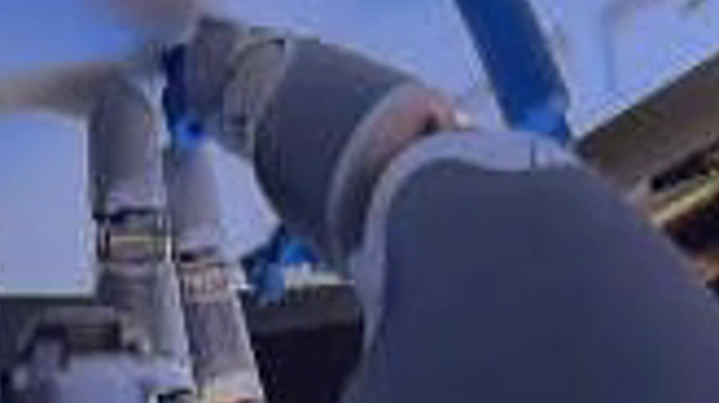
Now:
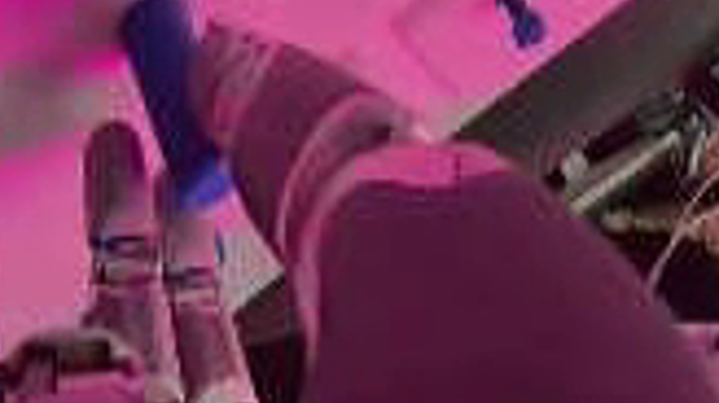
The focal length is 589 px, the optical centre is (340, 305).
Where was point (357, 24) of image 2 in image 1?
[580, 7]
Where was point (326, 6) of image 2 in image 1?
out of view
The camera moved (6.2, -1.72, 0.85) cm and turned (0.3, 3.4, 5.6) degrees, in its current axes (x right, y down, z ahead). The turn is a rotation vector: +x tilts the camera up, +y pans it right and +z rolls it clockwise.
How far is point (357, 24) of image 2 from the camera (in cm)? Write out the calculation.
Same point in image 1: (580, 7)
Lens distortion: too large to triangulate
Estimated depth ≈ 19.4 cm
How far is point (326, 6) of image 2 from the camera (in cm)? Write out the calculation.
Same point in image 1: out of view, so can't triangulate
Estimated depth ≈ 17.6 cm
